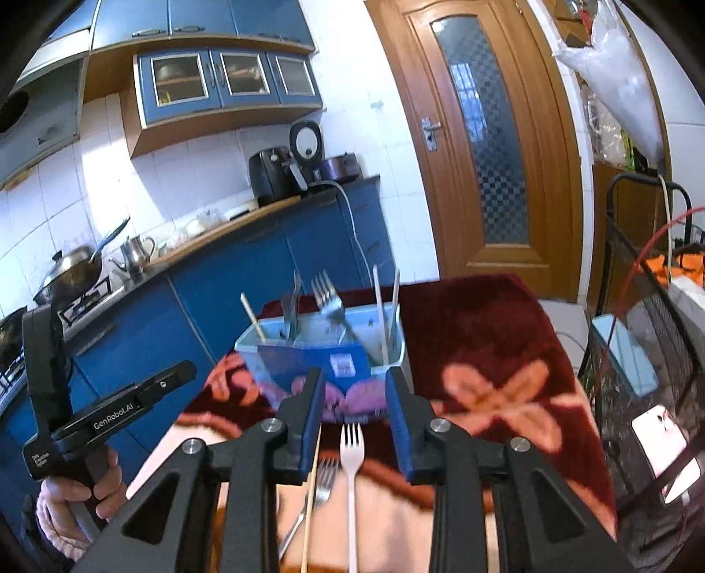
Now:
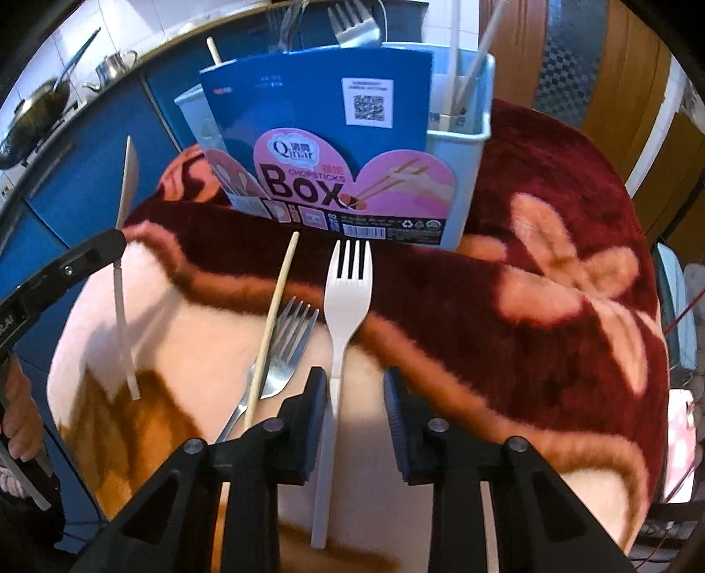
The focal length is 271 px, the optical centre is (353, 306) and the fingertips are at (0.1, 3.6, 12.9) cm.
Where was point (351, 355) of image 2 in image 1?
[358, 480]
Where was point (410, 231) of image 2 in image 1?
[379, 415]
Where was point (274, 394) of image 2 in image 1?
[321, 504]
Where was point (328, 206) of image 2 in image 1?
[334, 411]
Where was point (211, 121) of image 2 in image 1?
[262, 366]
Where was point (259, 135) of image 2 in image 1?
[293, 378]
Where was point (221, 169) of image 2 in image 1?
[270, 391]
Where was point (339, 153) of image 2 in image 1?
[335, 386]
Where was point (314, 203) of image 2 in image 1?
[327, 409]
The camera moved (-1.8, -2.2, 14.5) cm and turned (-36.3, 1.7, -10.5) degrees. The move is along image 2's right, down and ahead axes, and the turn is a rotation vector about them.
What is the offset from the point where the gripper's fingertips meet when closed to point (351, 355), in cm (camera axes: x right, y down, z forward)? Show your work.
Same point in image 1: (358, 480)
Lens distortion: too large to triangulate
Depth by eye ≈ 13.3 cm
Right of the camera = (x - centre x) × depth / focal length = (351 - 353) × 13.3 / 271 = -0.1 cm
Down from the camera = (y - centre y) × depth / focal length = (355 - 306) × 13.3 / 271 = 2.4 cm
From the fingertips = (right, down, depth) - fingertips = (-0.1, 2.4, 13.3) - (0.1, 3.6, 12.9) = (-0.2, -1.2, 0.4) cm
Between the fingers? maybe
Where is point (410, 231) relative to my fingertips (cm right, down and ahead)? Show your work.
Same point in image 1: (379, 415)
Lens distortion: small
With the camera's turn undone = (379, 415) rotated by (36.3, -1.7, 10.5) degrees = (366, 239)
Parallax in x = 366 - 410 = -44 px
Pixels from centre = 366 - 353 = 13 px
Depth = (focal length × move right - pixels from centre × move ahead) / parallax = (271 × (-1.8) - 13 × 14.5) / (-44) = (-487.8 - 188.5) / (-44) = -676.3 / (-44) = 15.4 cm
Right of the camera ≈ 3.4 cm
Down from the camera ≈ -4.4 cm
From the fingertips = (right, down, depth) - fingertips = (3.4, -4.4, 15.4) - (0.1, 3.6, 12.9) = (3.3, -8.0, 2.5) cm
Between the fingers? no
